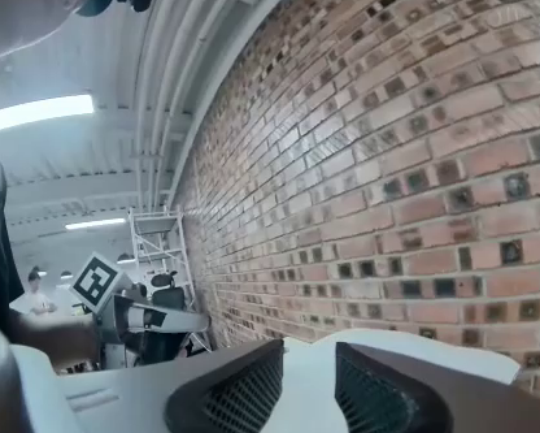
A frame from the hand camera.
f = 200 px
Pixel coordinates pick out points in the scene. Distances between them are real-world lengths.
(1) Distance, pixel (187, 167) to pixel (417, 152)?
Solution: 222.6 centimetres
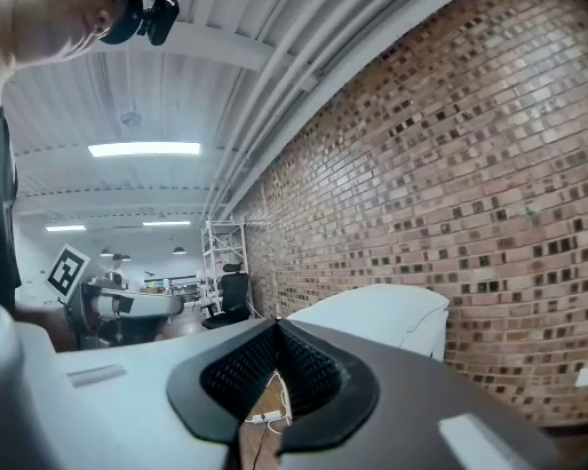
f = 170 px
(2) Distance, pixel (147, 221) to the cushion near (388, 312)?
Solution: 494.7 centimetres
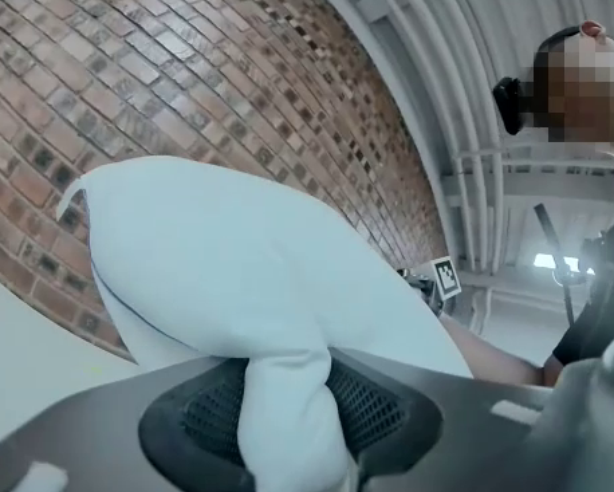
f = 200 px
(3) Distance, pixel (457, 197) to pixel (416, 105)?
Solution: 93.5 centimetres
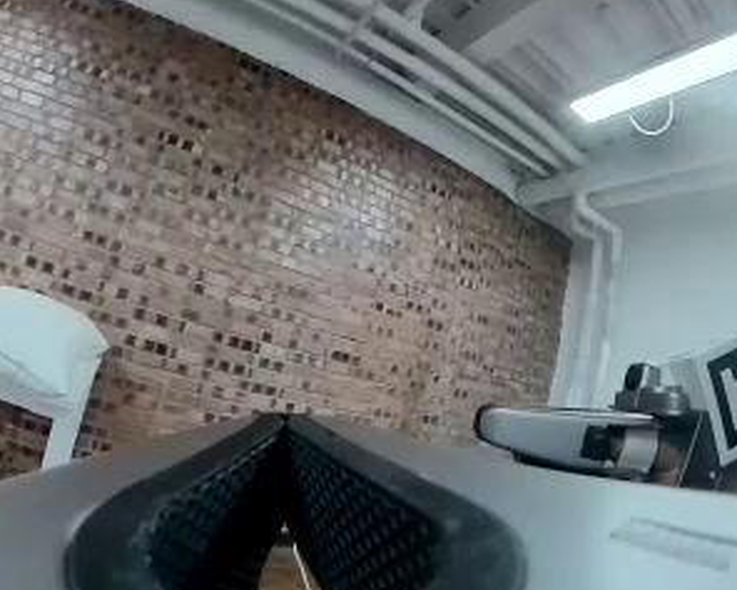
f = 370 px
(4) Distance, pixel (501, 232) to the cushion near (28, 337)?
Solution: 264.1 centimetres
